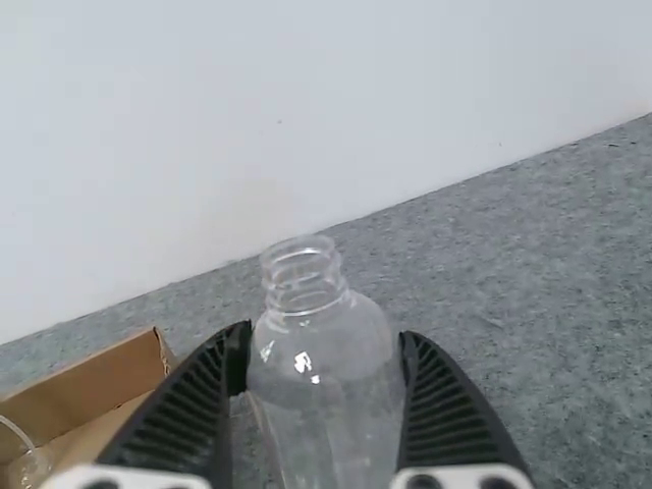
In this image, the depth of the uncapped bottle @ x=321, y=381 is roughly 11.1 centimetres.
Looking through the camera, point x=184, y=337 is about 40.6 centimetres away.
The image puts point x=257, y=114 at a depth of 42.8 centimetres.
Ranking point x=589, y=267 and point x=568, y=392 by depth, the farther comes out as point x=589, y=267.
From the viewpoint of this photo, point x=266, y=108 is 42.8 centimetres away.
Seen from the camera, point x=590, y=110 lies further off than point x=209, y=377 by about 41.5 centimetres.
